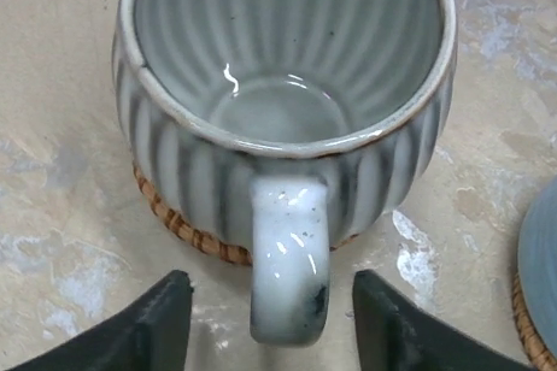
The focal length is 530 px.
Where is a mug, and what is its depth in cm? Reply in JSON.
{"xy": [283, 49], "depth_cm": 19.0}
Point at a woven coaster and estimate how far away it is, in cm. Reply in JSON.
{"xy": [543, 355], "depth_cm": 17.9}
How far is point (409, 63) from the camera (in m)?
0.16
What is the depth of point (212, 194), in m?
0.14
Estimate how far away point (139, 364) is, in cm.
9.0
